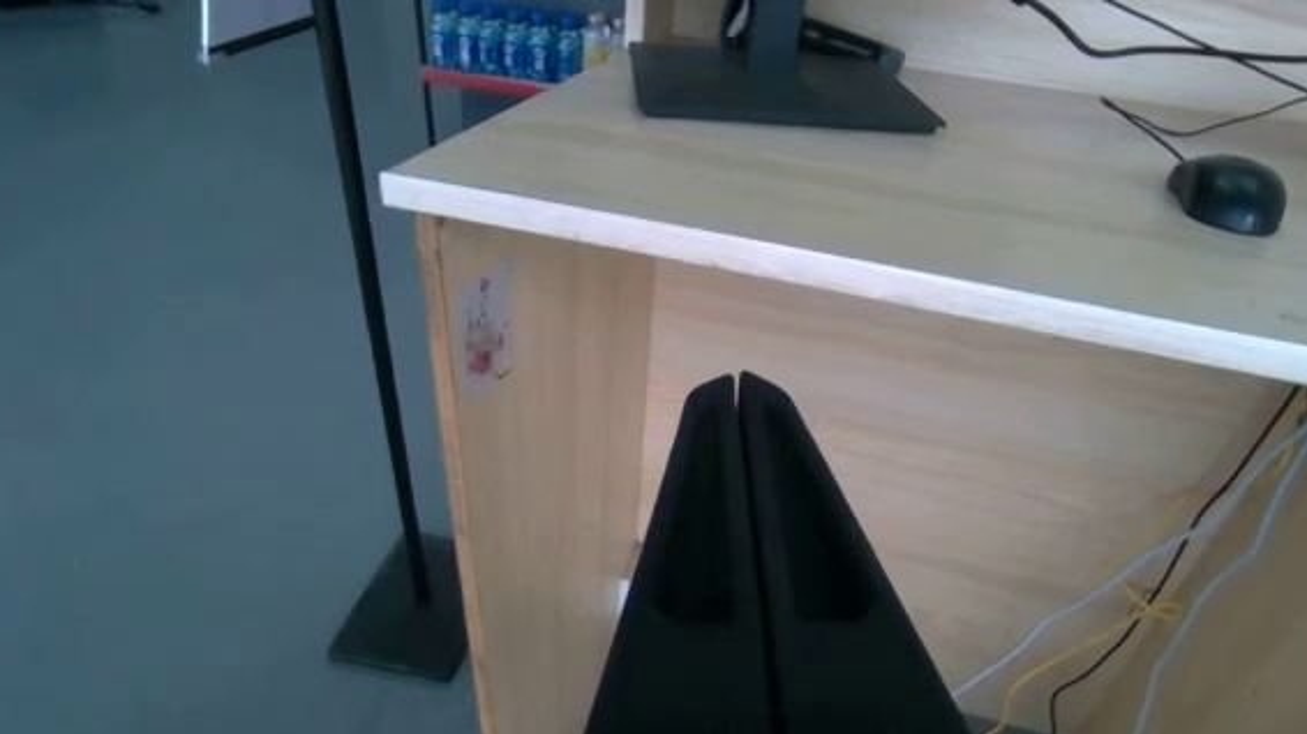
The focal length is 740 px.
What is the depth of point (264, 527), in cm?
135.9
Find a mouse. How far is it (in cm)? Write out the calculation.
Location: (1225, 185)
Endpoints: (1169, 175), (1285, 208)
Size in the image = sqrt((1285 - 1169)^2 + (208 - 175)^2) = 121 px
Real size: about 6.9 cm
Depth = focal length * real size / size in the image = 740 * 6.9 / 121 = 42.2 cm
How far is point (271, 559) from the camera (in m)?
1.31
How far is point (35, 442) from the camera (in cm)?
148.4
